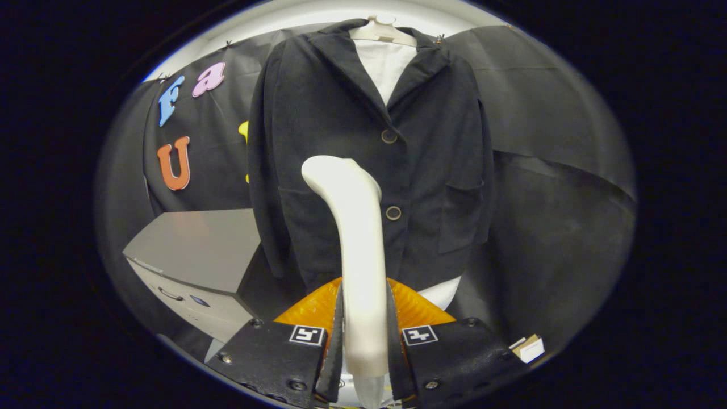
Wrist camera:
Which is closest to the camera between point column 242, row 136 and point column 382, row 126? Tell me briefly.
It's point column 382, row 126.
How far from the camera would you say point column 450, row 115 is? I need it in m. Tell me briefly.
0.249 metres or so.
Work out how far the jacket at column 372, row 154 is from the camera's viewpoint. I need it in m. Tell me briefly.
Estimated at 0.242 metres.
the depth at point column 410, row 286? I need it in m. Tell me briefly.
Estimated at 0.325 metres.
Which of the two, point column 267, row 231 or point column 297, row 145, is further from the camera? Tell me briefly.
Farther: point column 267, row 231
